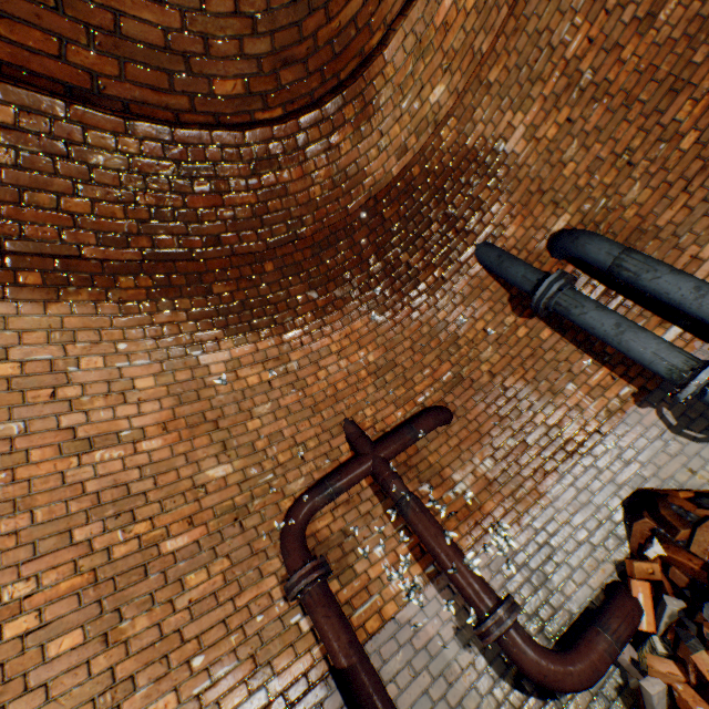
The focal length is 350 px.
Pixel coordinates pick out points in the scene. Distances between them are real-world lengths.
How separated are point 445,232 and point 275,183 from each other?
1.93 m

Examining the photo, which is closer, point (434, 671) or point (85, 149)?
point (85, 149)

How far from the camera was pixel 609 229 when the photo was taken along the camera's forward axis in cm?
363

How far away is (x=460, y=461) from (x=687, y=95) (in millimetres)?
3958

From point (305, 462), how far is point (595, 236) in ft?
11.2

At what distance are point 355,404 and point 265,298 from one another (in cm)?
138

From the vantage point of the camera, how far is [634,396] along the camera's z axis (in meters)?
3.44

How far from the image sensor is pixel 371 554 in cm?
305

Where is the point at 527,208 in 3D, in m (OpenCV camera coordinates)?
(1.83, -1.53, 3.73)

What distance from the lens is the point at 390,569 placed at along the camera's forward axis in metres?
3.00

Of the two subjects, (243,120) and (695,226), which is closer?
(243,120)

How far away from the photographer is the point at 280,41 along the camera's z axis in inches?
81.1

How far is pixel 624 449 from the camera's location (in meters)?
3.34

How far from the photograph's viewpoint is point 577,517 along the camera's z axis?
3.23m

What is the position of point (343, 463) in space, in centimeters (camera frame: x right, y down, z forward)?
(-10, 106, 344)

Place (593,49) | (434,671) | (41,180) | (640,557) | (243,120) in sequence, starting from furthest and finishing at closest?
(593,49), (640,557), (434,671), (243,120), (41,180)

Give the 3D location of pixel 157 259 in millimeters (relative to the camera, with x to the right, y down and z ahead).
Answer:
(-1331, -641, 2400)

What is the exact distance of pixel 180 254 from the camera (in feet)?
8.08

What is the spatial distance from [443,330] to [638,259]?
1787 mm

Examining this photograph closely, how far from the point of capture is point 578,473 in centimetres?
338

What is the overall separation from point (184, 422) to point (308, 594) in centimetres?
161

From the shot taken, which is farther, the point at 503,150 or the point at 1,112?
the point at 503,150

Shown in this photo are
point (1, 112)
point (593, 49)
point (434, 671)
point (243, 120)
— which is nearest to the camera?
point (1, 112)
